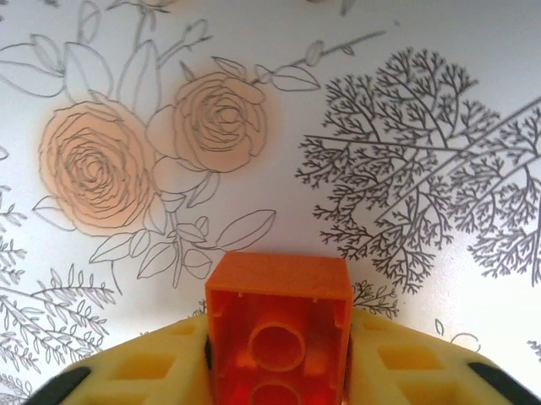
Report the depth value at the held orange brick at (279, 308).
A) 7.8 cm
B) 4.4 cm
C) 13.9 cm
D) 24.7 cm

A

I'd like the distance from the camera to the spot at pixel (182, 346).
A) 4.0 cm
B) 1.3 cm
C) 7.0 cm
D) 2.2 cm

C

Quick one: depth of the spot at pixel (68, 102)?
A) 9.5 cm
B) 14.6 cm
C) 6.1 cm
D) 22.4 cm

A

What's the z-distance of the spot at pixel (413, 103) from the camera?
A) 7.8 cm
B) 53.7 cm
C) 28.2 cm
D) 14.8 cm

A

what depth is the spot at pixel (176, 48) at
A) 4.1 cm
B) 8.5 cm
C) 2.0 cm
D) 17.7 cm

B

How far into the scene is the spot at pixel (61, 16), counting from the camera?
A) 27.3 cm
B) 15.6 cm
C) 8.9 cm

C

